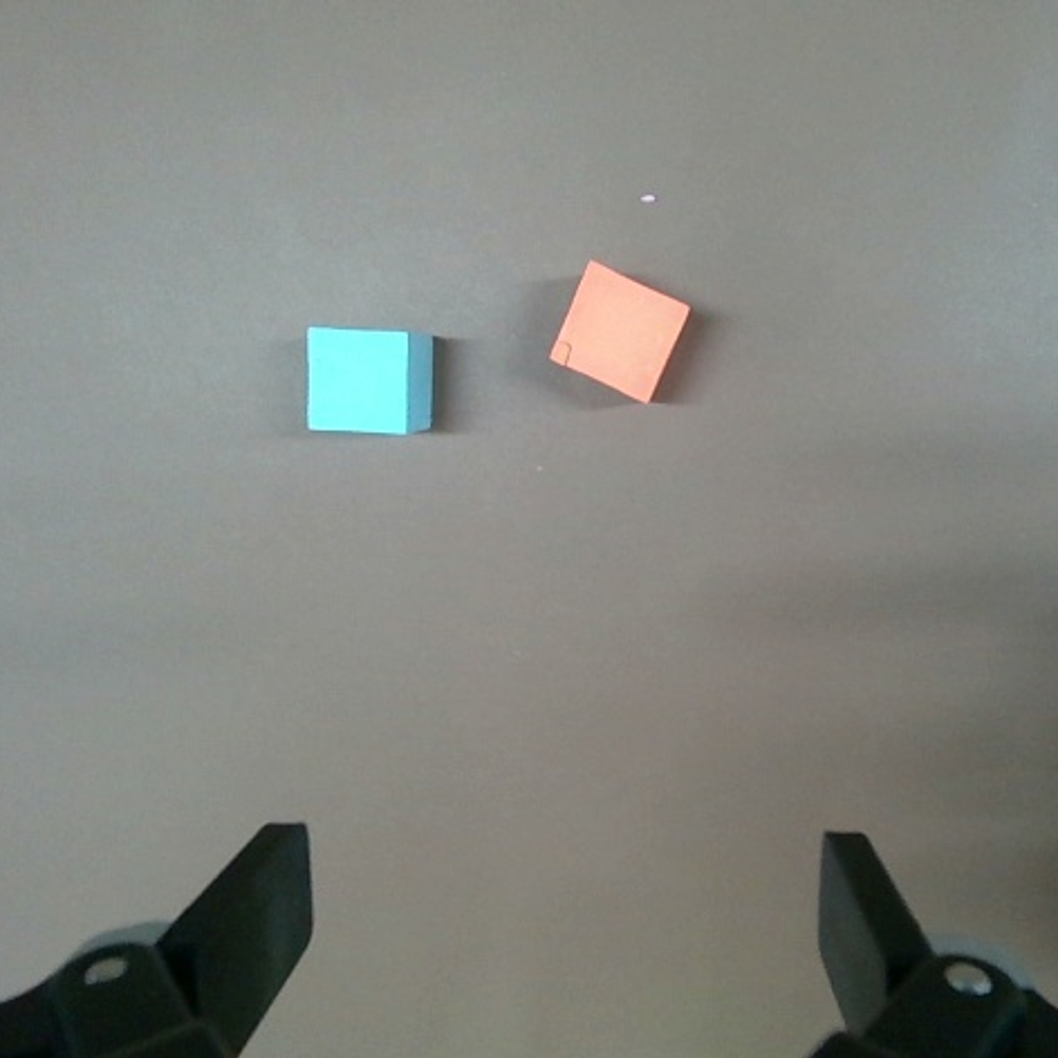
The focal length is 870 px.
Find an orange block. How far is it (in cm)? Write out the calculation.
Pixel: (622, 326)
Endpoints: (570, 309), (668, 354)
Apparent span = √((668 − 570)² + (354 − 309)²) = 108 px
Physical span ≈ 6.1 cm
Distance from the camera = focal length × physical span / apparent span = 870 × 6.1 / 108 = 49.1 cm
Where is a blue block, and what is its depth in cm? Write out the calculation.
Pixel: (373, 375)
Endpoints: (310, 381), (431, 381)
Apparent span = 431 − 310 = 121 px
Physical span ≈ 7.1 cm
Distance from the camera = focal length × physical span / apparent span = 870 × 7.1 / 121 = 51.0 cm
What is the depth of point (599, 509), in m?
0.573
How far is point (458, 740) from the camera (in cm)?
60.9
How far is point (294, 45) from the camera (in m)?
0.526
